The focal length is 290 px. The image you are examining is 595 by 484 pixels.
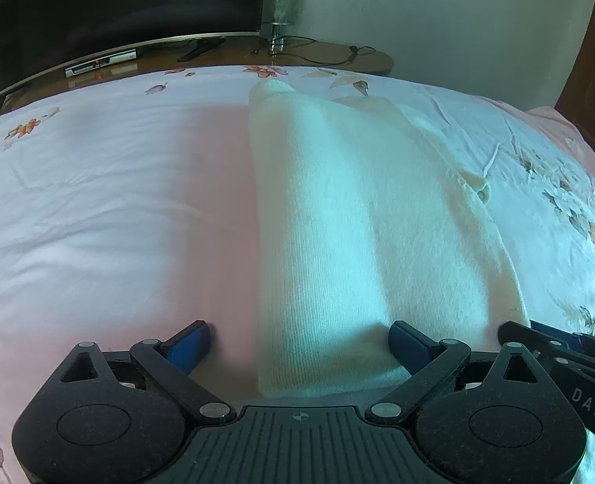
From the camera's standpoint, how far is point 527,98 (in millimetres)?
1140

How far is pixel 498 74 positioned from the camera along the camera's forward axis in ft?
3.44

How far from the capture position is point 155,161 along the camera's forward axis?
0.760 ft

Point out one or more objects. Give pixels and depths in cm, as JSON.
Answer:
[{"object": "cream knitted garment", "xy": [360, 228], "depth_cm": 16.7}, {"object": "set-top box", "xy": [101, 63], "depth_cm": 66.2}, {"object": "floral bedsheet", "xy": [105, 204], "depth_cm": 18.8}, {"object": "wooden shelf", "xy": [332, 55], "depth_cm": 81.7}]

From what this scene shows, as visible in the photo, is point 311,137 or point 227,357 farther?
point 311,137

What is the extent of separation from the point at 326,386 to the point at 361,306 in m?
0.04

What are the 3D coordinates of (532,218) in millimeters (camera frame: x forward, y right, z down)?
(257, 271, -31)

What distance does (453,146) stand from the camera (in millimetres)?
326

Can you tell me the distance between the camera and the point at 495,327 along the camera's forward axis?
0.479 ft

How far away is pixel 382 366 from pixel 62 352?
16.9cm

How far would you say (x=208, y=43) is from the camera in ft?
2.42

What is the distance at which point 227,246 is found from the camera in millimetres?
181

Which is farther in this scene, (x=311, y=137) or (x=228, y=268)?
(x=311, y=137)

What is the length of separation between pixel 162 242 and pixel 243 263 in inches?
2.16

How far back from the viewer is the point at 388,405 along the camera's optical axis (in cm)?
6.1

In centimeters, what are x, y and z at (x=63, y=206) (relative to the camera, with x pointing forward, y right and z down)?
(17.9, -18.9, -3.1)

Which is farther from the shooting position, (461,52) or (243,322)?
(461,52)

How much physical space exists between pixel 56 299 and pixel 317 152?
194 mm
